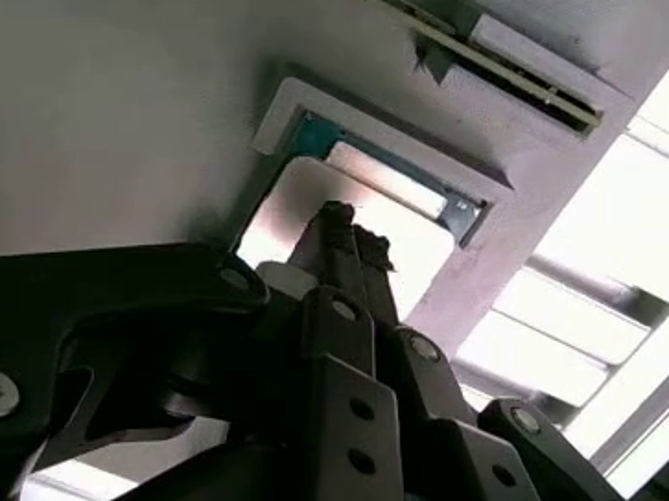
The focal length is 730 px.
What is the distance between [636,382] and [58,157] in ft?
0.554

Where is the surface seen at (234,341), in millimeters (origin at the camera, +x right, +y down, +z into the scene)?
(-15, 14, 107)

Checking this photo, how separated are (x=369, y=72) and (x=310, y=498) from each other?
4.44 inches

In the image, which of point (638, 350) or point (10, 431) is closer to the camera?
point (10, 431)

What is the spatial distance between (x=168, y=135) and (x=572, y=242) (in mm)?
105

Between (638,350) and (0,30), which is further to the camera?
(638,350)

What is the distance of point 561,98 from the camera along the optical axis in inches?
5.67

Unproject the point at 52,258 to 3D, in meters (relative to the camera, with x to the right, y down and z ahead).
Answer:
(-0.037, 0.001, 0.095)

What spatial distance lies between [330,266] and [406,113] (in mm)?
46

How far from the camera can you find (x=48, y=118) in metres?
0.167

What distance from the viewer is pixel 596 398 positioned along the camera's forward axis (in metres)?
0.216

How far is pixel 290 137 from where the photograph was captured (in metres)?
0.159

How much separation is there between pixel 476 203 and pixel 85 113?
0.298 feet

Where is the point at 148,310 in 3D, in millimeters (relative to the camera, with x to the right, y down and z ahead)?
(-25, 8, 97)

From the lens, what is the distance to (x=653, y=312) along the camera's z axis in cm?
20.5

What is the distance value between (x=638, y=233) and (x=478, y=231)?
0.050 metres

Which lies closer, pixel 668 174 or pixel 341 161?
pixel 341 161

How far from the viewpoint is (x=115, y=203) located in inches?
6.95

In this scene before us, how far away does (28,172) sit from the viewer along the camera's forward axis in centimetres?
17.2

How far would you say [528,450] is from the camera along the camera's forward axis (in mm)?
111

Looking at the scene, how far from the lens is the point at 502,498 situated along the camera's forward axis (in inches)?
3.43

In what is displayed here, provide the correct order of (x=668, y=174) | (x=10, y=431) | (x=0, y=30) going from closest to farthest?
(x=10, y=431) < (x=0, y=30) < (x=668, y=174)

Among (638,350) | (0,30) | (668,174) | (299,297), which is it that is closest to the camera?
(299,297)
